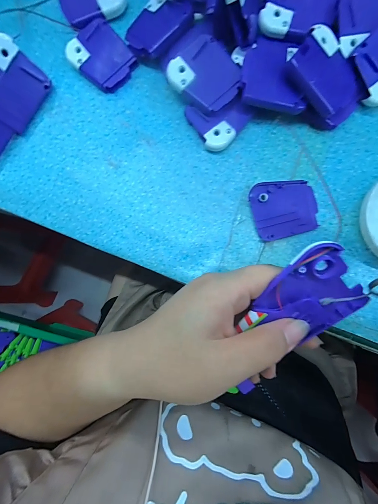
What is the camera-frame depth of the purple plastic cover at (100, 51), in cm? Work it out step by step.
Edge pixels: (78, 32), (126, 80)
True size across the view ~ 6.7 cm
Size in the image = sqrt((126 - 78)**2 + (80 - 32)**2) = 68 px
Focal length ~ 240 px
Depth = focal length * true size / size in the image = 240 * 6.7 / 68 = 23.6 cm
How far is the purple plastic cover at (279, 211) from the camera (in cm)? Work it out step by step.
Edge pixels: (250, 211), (317, 211)
True size across the view ~ 6.3 cm
Size in the image = 317 - 250 = 67 px
Depth = focal length * true size / size in the image = 240 * 6.3 / 67 = 22.6 cm
